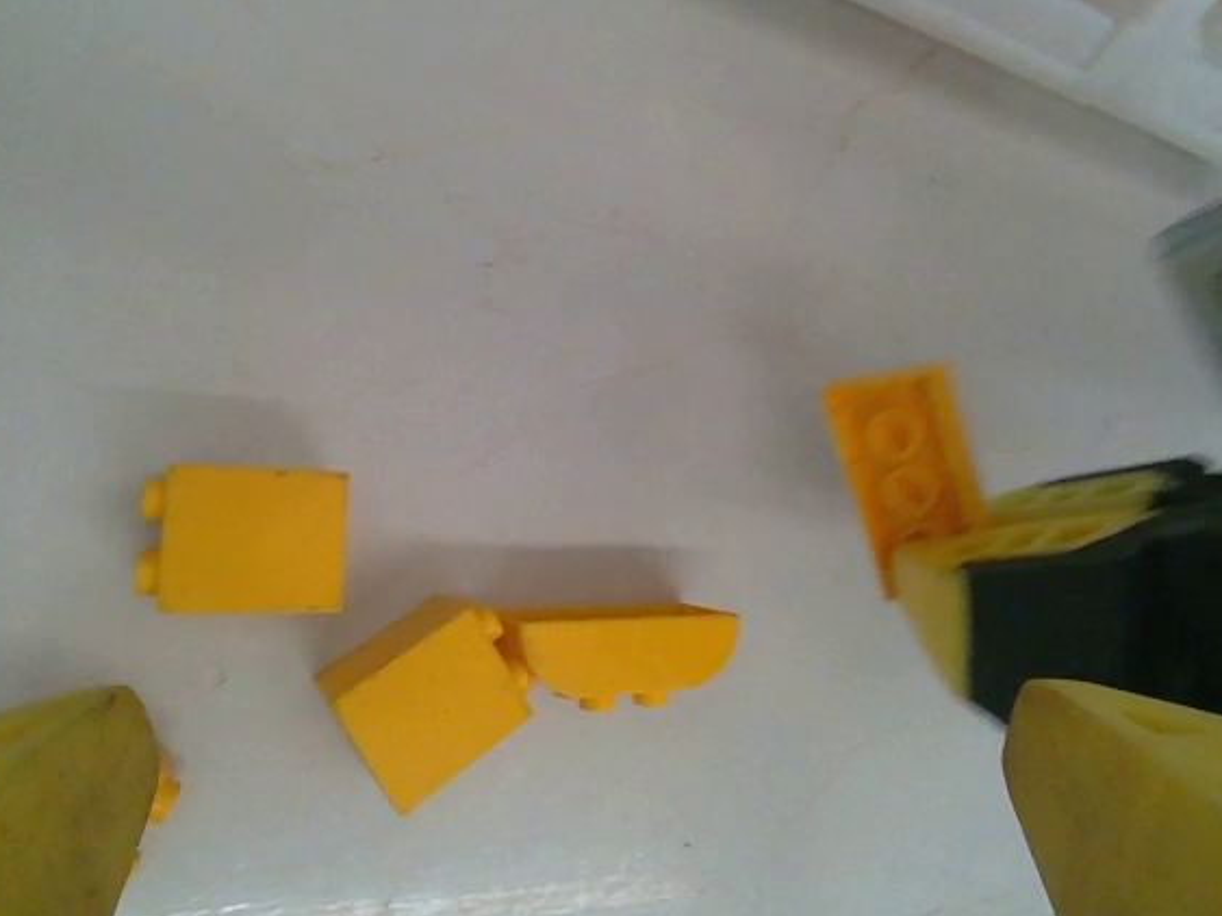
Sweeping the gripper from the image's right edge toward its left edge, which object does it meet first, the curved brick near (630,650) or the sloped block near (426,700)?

The curved brick.

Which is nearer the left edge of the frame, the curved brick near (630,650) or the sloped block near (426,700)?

The sloped block.

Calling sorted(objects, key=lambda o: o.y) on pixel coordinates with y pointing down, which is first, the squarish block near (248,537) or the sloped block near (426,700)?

The squarish block.

